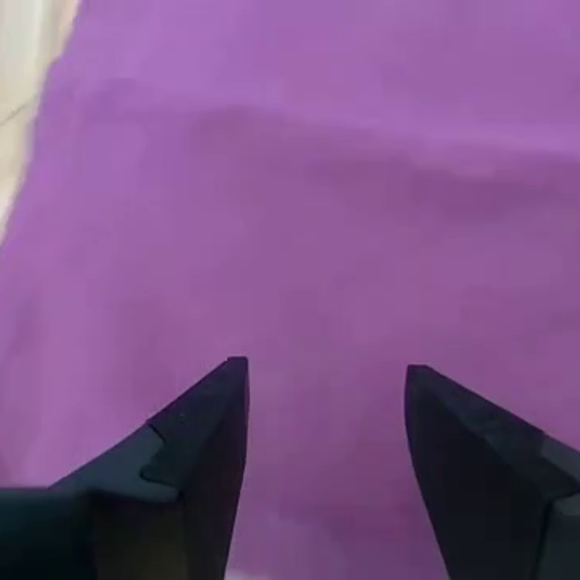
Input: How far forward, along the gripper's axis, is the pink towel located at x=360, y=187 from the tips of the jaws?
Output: approx. 0.044 m
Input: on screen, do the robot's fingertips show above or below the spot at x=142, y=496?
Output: above
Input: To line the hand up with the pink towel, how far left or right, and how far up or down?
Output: right 0.011 m; up 0.033 m
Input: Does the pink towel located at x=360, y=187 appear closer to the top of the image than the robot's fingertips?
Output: yes
